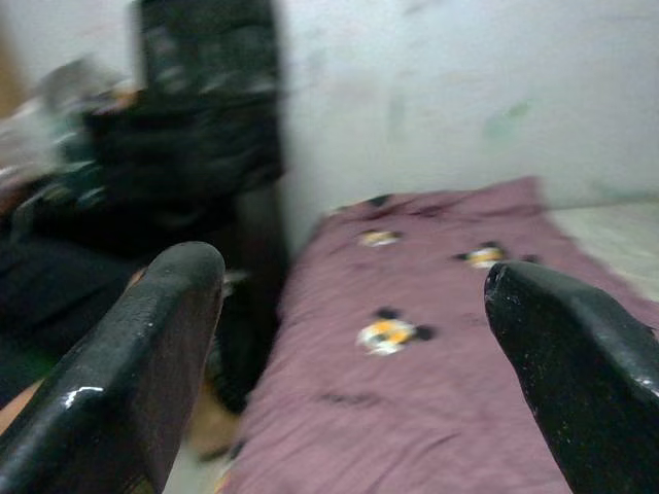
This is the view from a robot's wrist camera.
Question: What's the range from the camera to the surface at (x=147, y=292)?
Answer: 7.1 cm

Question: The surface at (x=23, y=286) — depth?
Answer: 75.6 cm

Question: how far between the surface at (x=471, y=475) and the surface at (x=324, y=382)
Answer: 26.6 cm

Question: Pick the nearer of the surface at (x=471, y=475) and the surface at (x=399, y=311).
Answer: the surface at (x=471, y=475)

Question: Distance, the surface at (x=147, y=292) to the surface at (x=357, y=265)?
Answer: 98.0 cm

